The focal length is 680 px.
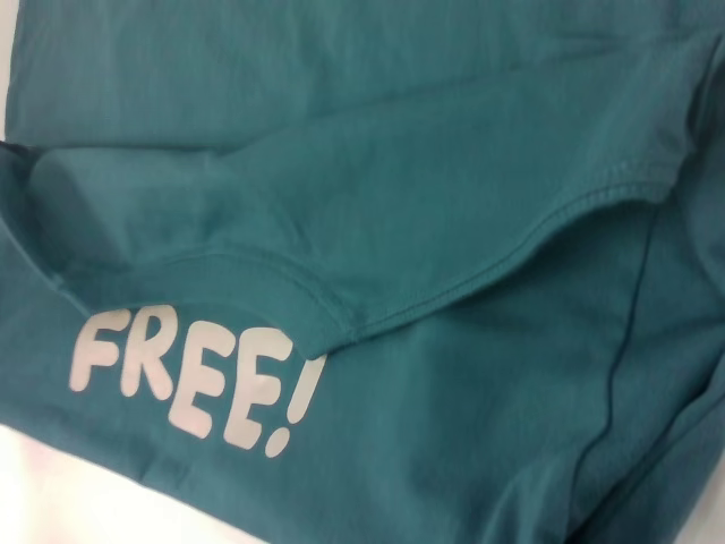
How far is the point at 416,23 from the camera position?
0.28 meters

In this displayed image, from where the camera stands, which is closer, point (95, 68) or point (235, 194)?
point (235, 194)

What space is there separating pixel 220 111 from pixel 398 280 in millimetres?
144

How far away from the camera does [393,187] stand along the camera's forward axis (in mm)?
281

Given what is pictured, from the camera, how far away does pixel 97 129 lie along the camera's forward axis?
426mm

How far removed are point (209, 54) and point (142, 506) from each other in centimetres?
24.1

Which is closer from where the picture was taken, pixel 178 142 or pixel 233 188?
pixel 233 188

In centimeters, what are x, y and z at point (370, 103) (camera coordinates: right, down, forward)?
(0.1, -7.2, 29.1)

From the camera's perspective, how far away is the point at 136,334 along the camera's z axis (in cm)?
38.8

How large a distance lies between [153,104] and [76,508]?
0.24 m

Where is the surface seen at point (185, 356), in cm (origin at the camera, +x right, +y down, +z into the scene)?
(-9.6, 4.3, 36.1)

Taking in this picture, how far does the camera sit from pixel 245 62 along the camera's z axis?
13.57 inches

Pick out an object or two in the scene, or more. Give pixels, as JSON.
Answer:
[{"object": "hem", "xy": [453, 295]}]

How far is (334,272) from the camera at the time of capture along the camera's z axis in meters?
0.30

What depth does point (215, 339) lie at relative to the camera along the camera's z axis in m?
0.35

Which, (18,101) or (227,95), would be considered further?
(18,101)

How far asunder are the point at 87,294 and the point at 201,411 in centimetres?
10.7

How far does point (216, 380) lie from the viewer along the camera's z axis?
0.34 m
